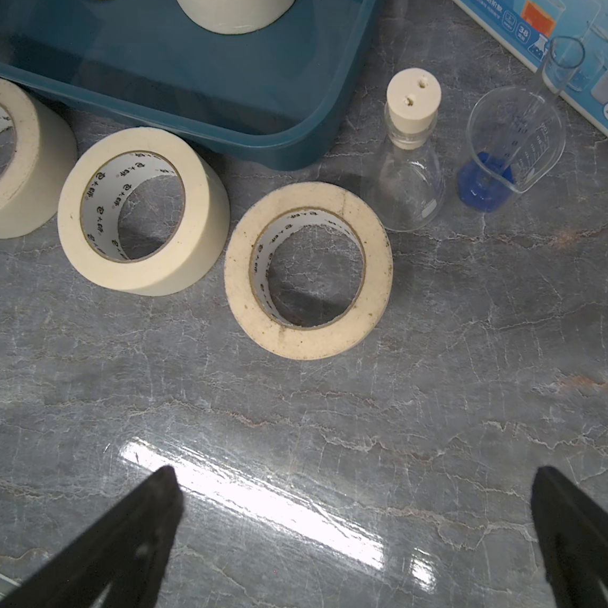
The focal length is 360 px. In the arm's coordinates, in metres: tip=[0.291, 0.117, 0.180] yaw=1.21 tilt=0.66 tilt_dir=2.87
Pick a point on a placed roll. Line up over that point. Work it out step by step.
Placed roll: at (300, 205)
Where the gripper would land: (371, 407)
Gap right in the image ~ -0.049 m
Gap up in the image ~ 0.132 m
Image right, in the arm's axes = (cos(yaw), sin(yaw)) = (cos(1.21), sin(1.21)) = (0.353, 0.936)
Image up, in the arm's axes = (-sin(yaw), cos(yaw)) = (-0.936, 0.353)
Move = gap right * image right + gap up * image up = -0.049 * (0.353, 0.936) + 0.132 * (-0.936, 0.353) = (-0.141, 0.001) m
Goal = tip + move = (0.291, 0.117) + (-0.141, 0.001) = (0.150, 0.118) m
Length of the move = sqrt((-0.141)**2 + 0.001**2) = 0.141 m
Lined up before the move (within 0.02 m)? 0.141 >= 0.02, so no
